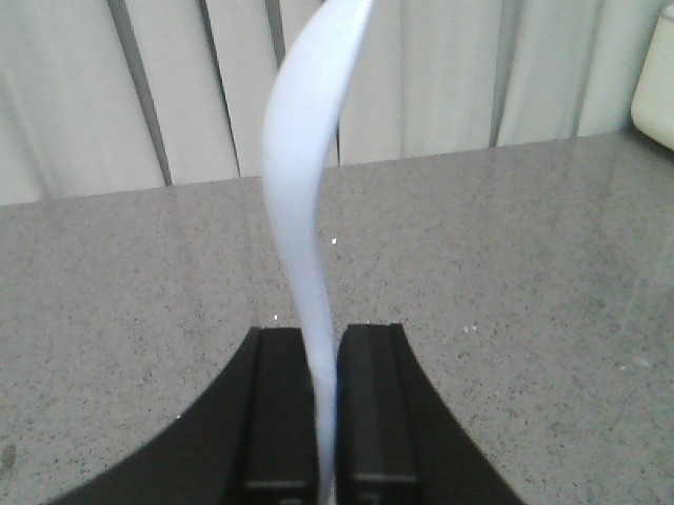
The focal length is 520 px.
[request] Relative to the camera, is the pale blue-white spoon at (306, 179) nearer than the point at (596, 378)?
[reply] yes
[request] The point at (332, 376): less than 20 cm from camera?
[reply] yes
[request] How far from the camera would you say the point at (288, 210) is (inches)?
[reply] approx. 3.5 in
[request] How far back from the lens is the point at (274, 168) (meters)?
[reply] approx. 0.087 m
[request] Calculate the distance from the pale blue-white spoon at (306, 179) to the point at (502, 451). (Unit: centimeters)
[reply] approx. 35.1 cm
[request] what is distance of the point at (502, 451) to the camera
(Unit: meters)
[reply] approx. 0.369 m
